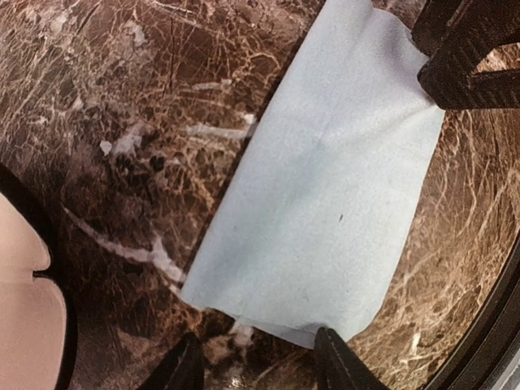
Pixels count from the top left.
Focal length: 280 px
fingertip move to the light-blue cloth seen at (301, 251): Right: 0.6in, up: 1.2in, forward: 0.6in.
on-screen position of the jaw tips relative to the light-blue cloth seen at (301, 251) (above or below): Below.
